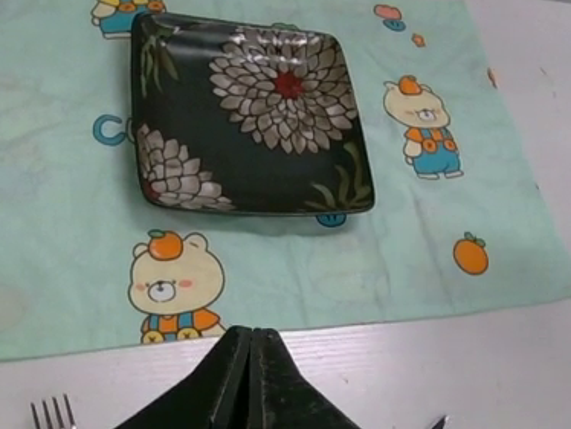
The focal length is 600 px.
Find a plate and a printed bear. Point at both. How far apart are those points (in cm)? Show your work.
Plate: pixel (246, 119), depth: about 50.8 cm
Printed bear: pixel (174, 275), depth: about 43.9 cm
Gap in the image plane: about 14.1 cm
Depth gap = 50.8 - 43.9 = 6.9 cm
Total distance = sqrt(gap in the image plane^2 + depth gap^2) = sqrt(14.1^2 + 6.9^2) = 15.7 cm
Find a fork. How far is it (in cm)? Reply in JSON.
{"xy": [60, 425], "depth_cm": 37.7}
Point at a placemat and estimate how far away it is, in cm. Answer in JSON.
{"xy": [22, 248], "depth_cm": 41.5}
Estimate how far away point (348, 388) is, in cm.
44.3
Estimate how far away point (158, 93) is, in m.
0.484
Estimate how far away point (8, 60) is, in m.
0.473
